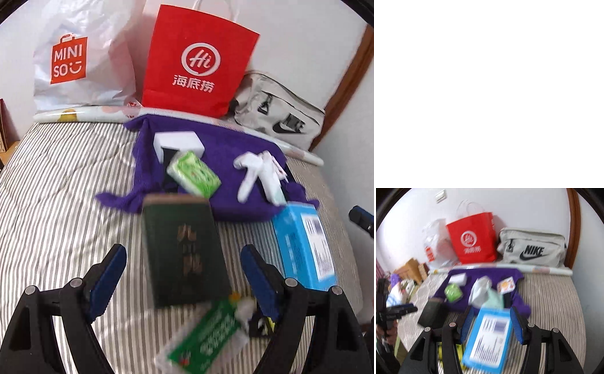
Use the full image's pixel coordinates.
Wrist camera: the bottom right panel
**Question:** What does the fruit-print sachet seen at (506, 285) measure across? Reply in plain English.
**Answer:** Somewhere near 2.7 inches.

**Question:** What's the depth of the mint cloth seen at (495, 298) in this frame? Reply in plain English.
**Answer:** About 10.8 inches from the camera.

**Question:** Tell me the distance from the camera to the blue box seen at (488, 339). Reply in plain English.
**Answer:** 6.4 inches, roughly.

